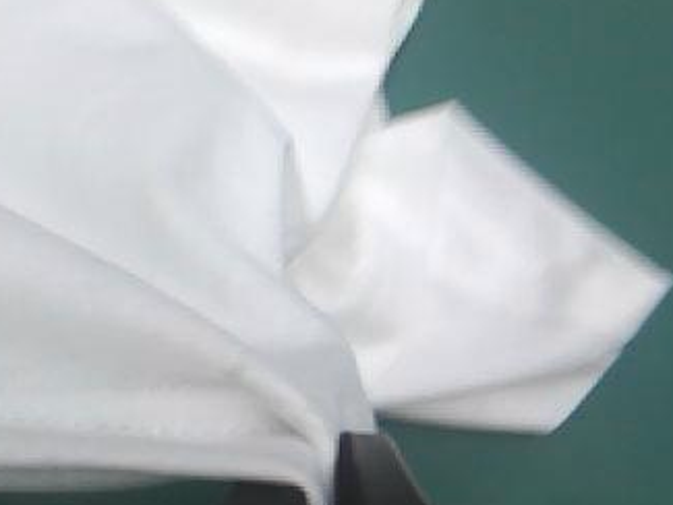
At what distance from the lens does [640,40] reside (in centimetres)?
31.6

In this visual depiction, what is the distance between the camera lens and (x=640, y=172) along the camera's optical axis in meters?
0.304

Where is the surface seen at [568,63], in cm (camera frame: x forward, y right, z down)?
(31.2, 7.0, -5.7)

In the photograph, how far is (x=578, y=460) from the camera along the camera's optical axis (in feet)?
0.918

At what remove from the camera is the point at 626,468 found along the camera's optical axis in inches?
11.05

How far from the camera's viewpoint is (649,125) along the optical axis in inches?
12.14

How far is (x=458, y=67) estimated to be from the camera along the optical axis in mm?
305

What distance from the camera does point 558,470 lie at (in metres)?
0.278

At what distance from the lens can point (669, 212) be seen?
0.302 m

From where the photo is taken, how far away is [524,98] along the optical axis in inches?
12.09

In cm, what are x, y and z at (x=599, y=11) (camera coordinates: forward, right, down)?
(31.7, 8.1, -7.4)
